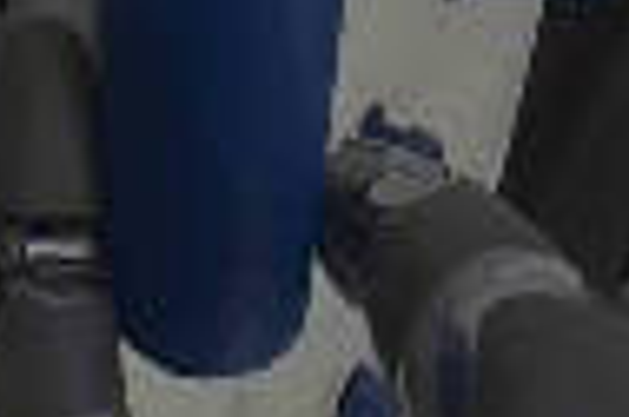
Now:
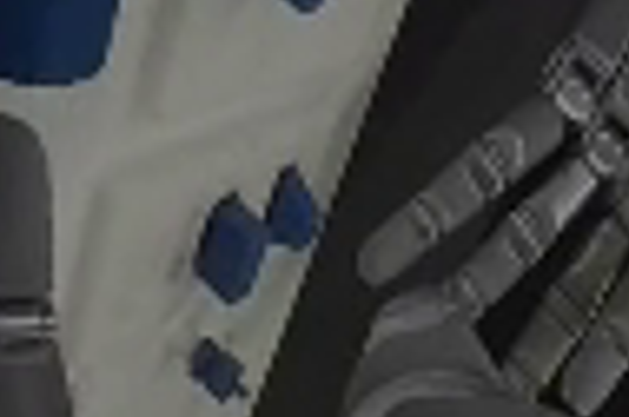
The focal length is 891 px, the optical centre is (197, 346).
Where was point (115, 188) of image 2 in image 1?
[253, 390]
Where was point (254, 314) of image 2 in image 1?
out of view
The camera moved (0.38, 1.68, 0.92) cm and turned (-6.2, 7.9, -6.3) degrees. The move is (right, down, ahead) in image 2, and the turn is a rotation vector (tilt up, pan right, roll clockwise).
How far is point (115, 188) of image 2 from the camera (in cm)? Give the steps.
Match in image 1: (253, 390)
Lens distortion: too large to triangulate
Estimated depth ≈ 23.4 cm
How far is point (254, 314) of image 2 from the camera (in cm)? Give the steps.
Match in image 1: out of view, so can't triangulate
Estimated depth ≈ 37.1 cm
